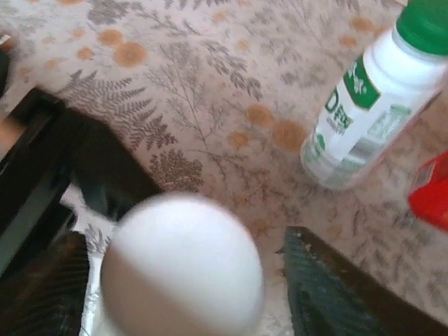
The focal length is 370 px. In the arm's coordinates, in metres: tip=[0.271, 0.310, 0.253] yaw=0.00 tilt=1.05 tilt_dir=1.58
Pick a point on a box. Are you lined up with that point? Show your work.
Box: pixel (444, 195)
Going straight down, the gripper lands at: (186, 246)
Error right in the image: about 0.211 m
Error up in the image: about 0.089 m
Image right, in the arm's axes = (cos(yaw), sin(yaw)) = (cos(0.00), sin(0.00)) = (1.000, 0.000)
Image up, in the arm's axes = (-sin(yaw), cos(yaw)) = (0.000, 1.000)
Move = error right * image right + error up * image up = 0.211 * (1.000, 0.000) + 0.089 * (0.000, 1.000) = (0.211, 0.089) m
Target = tip + move = (0.271, 0.310) + (0.211, 0.089) = (0.482, 0.399) m
Length of the move = sqrt(0.211^2 + 0.089^2) = 0.229 m
Lined up (within 0.02 m)? 0.229 >= 0.02, so no
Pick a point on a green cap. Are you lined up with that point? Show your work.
Green cap: pixel (438, 22)
Going straight down, the gripper lands at: (186, 246)
Error right in the image: about 0.139 m
Error up in the image: about 0.129 m
Image right, in the arm's axes = (cos(yaw), sin(yaw)) = (cos(0.00), sin(0.00)) = (1.000, 0.000)
Image up, in the arm's axes = (-sin(yaw), cos(yaw)) = (0.000, 1.000)
Move = error right * image right + error up * image up = 0.139 * (1.000, 0.000) + 0.129 * (0.000, 1.000) = (0.139, 0.129) m
Target = tip + move = (0.271, 0.310) + (0.139, 0.129) = (0.410, 0.439) m
Length of the move = sqrt(0.139^2 + 0.129^2) = 0.190 m
Lined up (within 0.02 m)? 0.190 >= 0.02, so no
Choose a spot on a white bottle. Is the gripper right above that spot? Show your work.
White bottle: pixel (400, 72)
Going straight down, the gripper lands at: (186, 246)
Error right in the image: about 0.132 m
Error up in the image: about 0.123 m
Image right, in the arm's axes = (cos(yaw), sin(yaw)) = (cos(0.00), sin(0.00)) = (1.000, 0.000)
Image up, in the arm's axes = (-sin(yaw), cos(yaw)) = (0.000, 1.000)
Move = error right * image right + error up * image up = 0.132 * (1.000, 0.000) + 0.123 * (0.000, 1.000) = (0.132, 0.123) m
Target = tip + move = (0.271, 0.310) + (0.132, 0.123) = (0.403, 0.433) m
Length of the move = sqrt(0.132^2 + 0.123^2) = 0.180 m
Lined up (within 0.02 m)? 0.180 >= 0.02, so no
